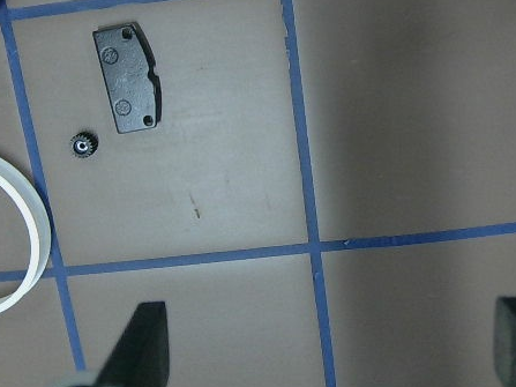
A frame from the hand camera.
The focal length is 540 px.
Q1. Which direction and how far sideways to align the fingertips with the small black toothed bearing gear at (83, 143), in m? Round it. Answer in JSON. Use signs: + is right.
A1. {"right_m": -0.19}

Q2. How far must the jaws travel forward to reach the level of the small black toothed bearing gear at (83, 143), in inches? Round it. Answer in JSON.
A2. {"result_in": 12}

